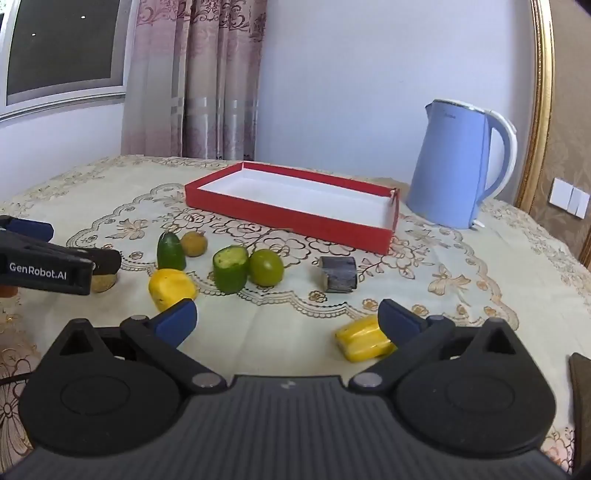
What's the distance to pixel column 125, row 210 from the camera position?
39.5cm or so.

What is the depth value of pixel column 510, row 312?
Around 23.2cm.

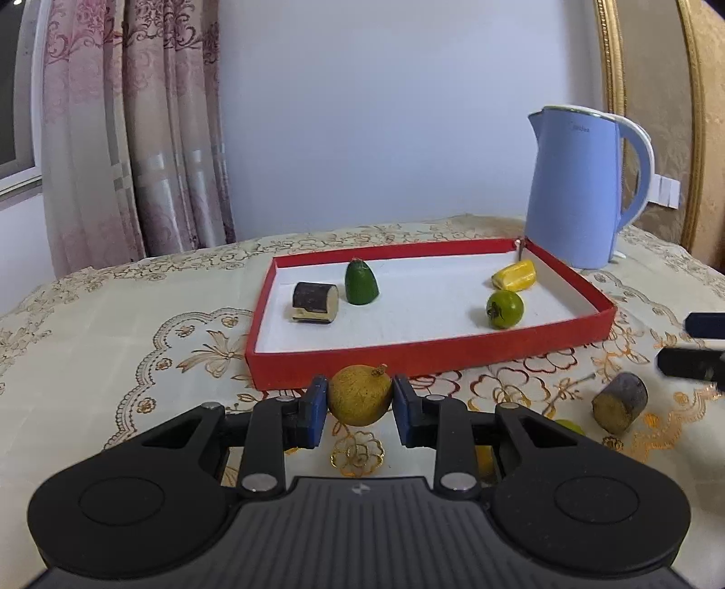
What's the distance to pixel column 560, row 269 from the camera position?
32.9cm or so.

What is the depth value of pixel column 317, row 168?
Around 109.5cm.

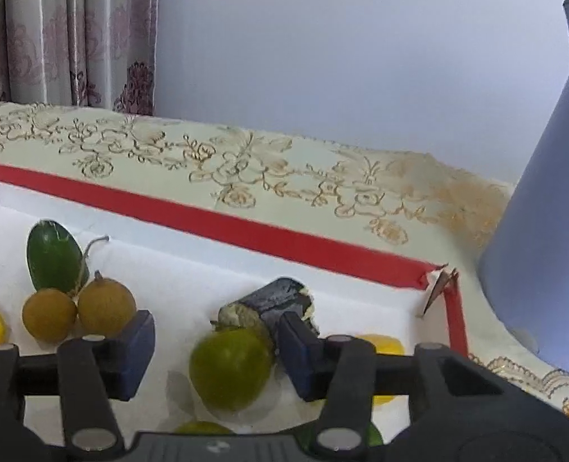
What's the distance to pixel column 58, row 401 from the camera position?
14.3cm or so.

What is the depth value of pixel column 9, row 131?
Around 34.6cm.

